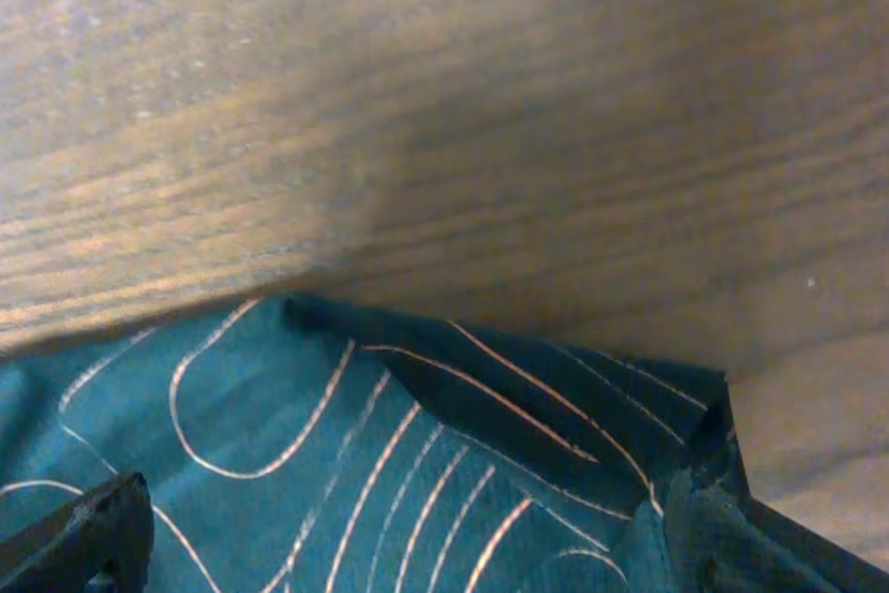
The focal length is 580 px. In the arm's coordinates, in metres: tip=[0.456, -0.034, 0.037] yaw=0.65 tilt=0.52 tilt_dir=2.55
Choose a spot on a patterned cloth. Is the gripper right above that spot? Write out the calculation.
Patterned cloth: at (418, 472)
Going straight down, the gripper lands at: (437, 463)
Gap right in the picture: about -0.005 m
Gap up in the picture: about -0.003 m
Picture right, in the arm's axes = (cos(yaw), sin(yaw)) = (cos(0.65), sin(0.65)) = (0.796, 0.605)
Picture up, in the arm's axes = (-sin(yaw), cos(yaw)) = (-0.605, 0.796)
Move = gap right * picture right + gap up * picture up = -0.005 * (0.796, 0.605) + (-0.003) * (-0.605, 0.796) = (-0.002, -0.005) m
New position = tip + move = (0.456, -0.034) + (-0.002, -0.005) = (0.454, -0.039) m
Distance to move = sqrt((-0.002)^2 + (-0.005)^2) = 0.005 m
Lined up (within 0.02 m)? 0.005 < 0.02, so yes
